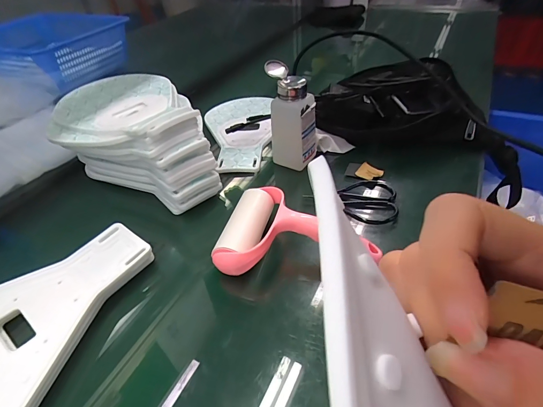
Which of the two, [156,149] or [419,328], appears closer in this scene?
[419,328]

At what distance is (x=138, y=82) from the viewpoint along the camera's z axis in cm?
53.1

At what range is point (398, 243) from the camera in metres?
0.39

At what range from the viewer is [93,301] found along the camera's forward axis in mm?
330

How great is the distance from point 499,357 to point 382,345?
3.4cm

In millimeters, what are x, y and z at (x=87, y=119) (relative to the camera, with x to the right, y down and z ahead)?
(-260, -119, 457)

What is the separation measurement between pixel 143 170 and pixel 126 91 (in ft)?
0.51

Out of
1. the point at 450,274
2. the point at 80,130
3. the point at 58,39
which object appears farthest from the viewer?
the point at 58,39

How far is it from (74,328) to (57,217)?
0.29m

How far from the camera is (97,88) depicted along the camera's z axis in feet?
1.70

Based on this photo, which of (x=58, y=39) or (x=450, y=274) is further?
(x=58, y=39)

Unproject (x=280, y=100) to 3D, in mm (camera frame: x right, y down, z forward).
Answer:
(13, -139, 439)

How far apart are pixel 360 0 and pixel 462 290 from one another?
1555 mm

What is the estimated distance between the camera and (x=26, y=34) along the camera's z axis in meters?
0.98

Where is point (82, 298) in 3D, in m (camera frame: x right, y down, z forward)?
(-0.194, 0.097, 0.332)

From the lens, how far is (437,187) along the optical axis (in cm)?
46.6

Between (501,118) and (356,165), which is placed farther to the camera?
(501,118)

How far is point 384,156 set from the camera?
0.53 meters

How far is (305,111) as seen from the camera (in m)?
0.44

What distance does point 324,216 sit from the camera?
86 millimetres

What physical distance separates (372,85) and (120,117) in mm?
385

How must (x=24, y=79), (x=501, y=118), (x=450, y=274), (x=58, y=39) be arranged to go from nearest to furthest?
(x=450, y=274), (x=501, y=118), (x=24, y=79), (x=58, y=39)

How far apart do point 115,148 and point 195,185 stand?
4.64 inches
